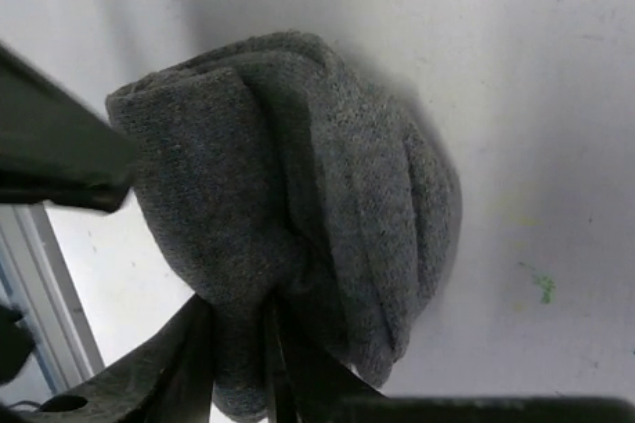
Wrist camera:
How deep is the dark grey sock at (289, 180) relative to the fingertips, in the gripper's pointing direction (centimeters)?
1.0

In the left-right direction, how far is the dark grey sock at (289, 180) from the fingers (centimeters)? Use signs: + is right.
+1.3

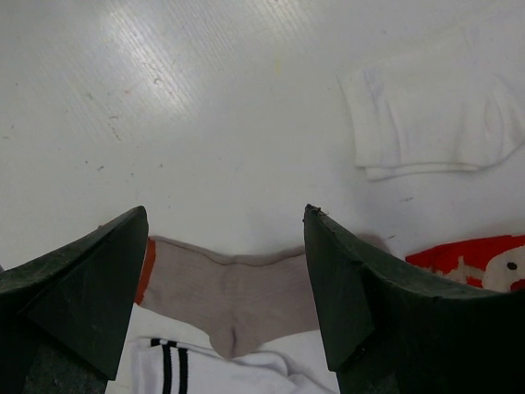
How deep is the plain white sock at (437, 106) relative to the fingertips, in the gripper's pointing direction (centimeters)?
13.0

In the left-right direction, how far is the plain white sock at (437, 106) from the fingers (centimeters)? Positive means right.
+15.5

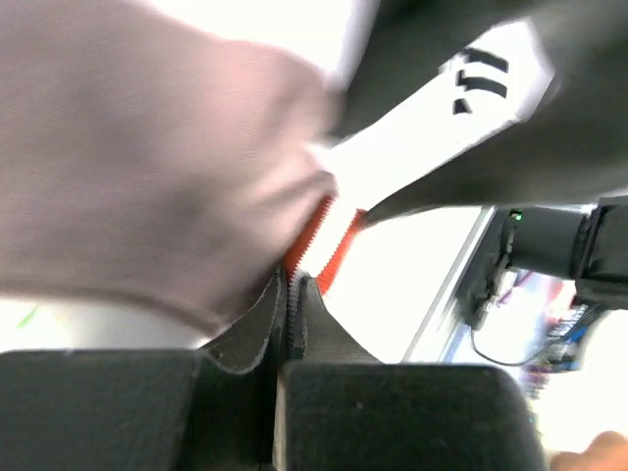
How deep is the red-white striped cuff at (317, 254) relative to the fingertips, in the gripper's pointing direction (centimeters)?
1.0

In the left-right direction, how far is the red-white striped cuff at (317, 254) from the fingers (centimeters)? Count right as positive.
+0.8

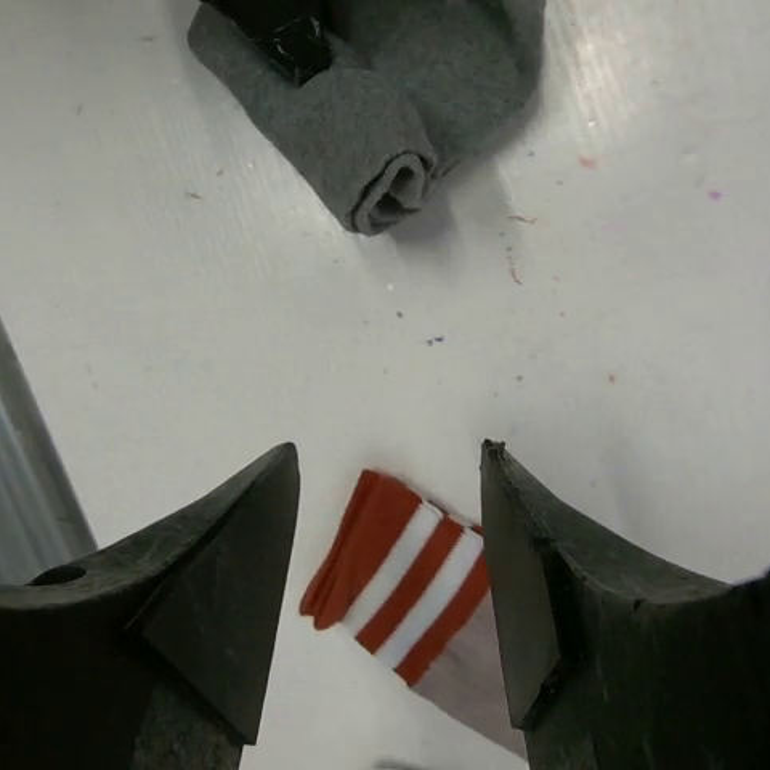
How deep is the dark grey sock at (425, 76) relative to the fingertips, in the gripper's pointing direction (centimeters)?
13.1

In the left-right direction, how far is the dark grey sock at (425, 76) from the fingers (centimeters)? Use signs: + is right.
+1.0

